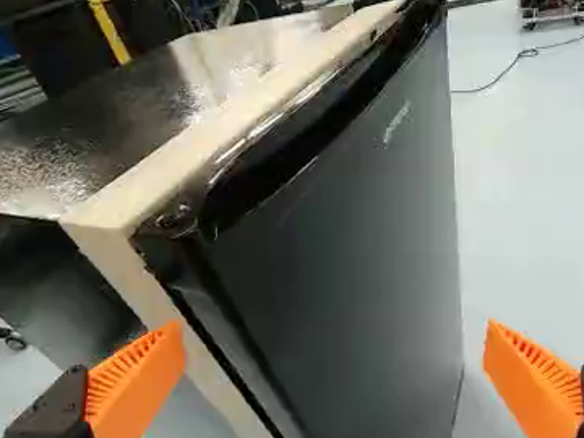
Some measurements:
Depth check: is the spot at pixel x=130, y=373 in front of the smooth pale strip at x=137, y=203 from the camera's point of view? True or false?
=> True.
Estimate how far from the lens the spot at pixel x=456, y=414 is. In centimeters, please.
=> Approximately 77.2 cm.
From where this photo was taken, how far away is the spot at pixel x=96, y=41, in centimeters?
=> Approximately 354.7 cm.
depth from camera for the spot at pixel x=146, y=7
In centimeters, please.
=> Approximately 402.2 cm.
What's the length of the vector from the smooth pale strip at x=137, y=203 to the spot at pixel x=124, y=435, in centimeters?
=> Approximately 10.2 cm.
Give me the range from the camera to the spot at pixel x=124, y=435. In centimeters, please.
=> Approximately 13.5 cm.
